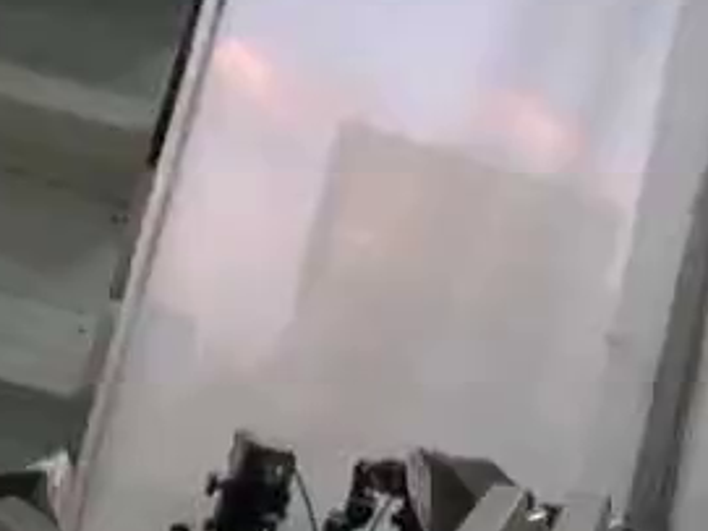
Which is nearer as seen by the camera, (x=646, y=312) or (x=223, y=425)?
(x=223, y=425)

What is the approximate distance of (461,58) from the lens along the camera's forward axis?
1.796 m

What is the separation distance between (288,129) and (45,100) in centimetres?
67.8

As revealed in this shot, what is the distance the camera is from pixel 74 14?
1.471m

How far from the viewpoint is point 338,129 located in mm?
1710

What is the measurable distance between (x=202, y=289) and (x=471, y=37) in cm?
74.6

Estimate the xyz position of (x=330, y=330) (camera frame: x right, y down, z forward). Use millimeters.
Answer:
(-52, 126, 1671)

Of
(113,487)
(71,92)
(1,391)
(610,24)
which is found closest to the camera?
(71,92)

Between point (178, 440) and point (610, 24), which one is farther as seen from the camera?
point (610, 24)

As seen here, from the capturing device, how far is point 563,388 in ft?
5.913

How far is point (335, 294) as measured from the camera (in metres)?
1.680

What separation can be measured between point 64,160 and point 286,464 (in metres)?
0.620

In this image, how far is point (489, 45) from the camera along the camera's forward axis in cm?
181.6

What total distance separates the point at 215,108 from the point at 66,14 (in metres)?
0.321

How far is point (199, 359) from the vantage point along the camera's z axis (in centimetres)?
157.9

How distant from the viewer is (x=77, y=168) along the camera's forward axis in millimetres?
1387

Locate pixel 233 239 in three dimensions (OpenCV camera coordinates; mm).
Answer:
(-232, -49, 1626)

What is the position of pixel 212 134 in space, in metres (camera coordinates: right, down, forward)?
(-0.273, -0.247, 1.634)

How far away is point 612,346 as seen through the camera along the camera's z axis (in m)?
1.838

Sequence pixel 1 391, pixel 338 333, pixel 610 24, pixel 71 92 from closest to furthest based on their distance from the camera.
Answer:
pixel 71 92 → pixel 1 391 → pixel 338 333 → pixel 610 24

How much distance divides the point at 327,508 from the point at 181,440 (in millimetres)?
316

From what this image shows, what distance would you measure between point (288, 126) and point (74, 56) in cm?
42.8

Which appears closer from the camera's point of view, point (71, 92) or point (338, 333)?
point (71, 92)
